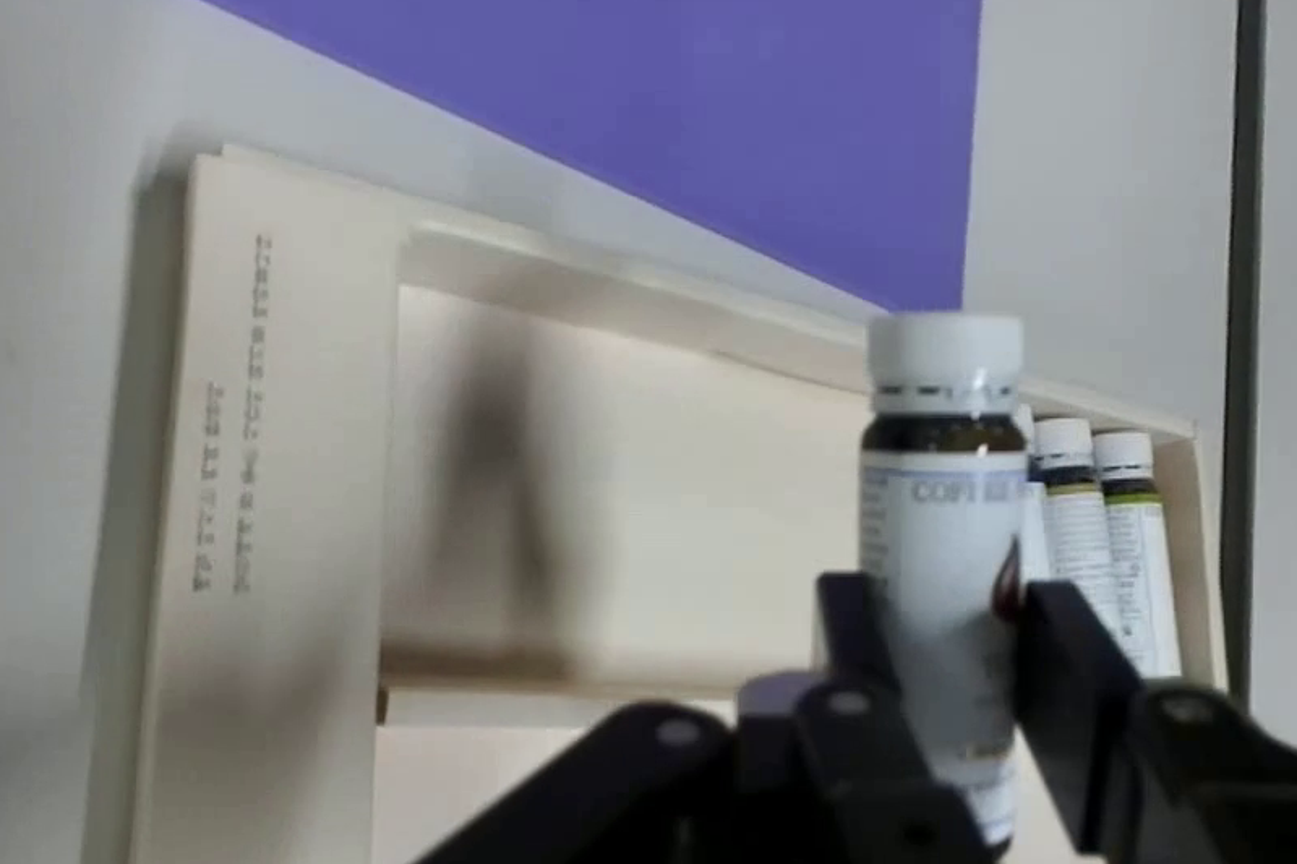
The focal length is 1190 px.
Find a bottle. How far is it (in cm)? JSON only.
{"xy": [942, 585], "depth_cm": 16.1}
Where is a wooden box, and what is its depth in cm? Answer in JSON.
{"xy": [313, 422], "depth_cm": 20.4}
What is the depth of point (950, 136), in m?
0.359
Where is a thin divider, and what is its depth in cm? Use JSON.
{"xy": [540, 704], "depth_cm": 22.5}
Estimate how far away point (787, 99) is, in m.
0.323
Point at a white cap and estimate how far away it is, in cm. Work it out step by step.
Pixel: (947, 362)
Endpoints: (866, 363), (1023, 363)
Size in the image = 1023 - 866 = 157 px
True size ≈ 2.2 cm
Depth = focal length * true size / size in the image = 1190 * 2.2 / 157 = 16.7 cm
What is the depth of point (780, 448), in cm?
29.7
